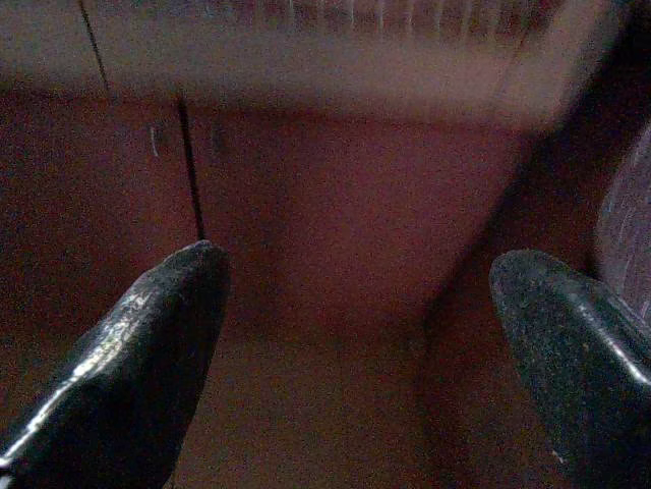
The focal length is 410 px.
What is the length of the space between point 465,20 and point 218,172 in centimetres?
27.4

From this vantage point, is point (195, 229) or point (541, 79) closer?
point (541, 79)

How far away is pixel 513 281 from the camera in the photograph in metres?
0.092

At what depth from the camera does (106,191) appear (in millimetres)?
448

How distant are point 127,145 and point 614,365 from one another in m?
0.417

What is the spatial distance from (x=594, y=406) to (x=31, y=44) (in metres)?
0.324

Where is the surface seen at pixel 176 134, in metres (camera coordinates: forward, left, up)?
(0.384, 0.139, 0.098)

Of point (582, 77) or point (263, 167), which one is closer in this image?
point (582, 77)

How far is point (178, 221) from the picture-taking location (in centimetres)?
49.9

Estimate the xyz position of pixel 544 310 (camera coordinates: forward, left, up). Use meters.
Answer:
(0.079, -0.042, -0.013)

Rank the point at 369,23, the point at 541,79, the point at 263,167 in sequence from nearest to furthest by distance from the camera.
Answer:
the point at 369,23, the point at 541,79, the point at 263,167

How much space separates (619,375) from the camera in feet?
0.200

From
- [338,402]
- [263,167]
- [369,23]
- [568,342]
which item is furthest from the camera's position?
[338,402]

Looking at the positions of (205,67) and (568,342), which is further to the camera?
(205,67)

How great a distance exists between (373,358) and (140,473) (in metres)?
0.865

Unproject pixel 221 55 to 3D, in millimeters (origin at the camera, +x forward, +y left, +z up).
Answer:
(262, 67, 117)

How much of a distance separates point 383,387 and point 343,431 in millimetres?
123

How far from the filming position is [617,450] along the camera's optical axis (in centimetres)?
6.1

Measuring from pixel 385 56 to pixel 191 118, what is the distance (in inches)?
7.41

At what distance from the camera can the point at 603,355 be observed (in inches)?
2.52

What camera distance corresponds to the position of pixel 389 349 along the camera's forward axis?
0.907 metres

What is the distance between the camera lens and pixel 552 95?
30.2 centimetres

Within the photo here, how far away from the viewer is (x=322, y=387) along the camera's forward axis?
83.7 centimetres
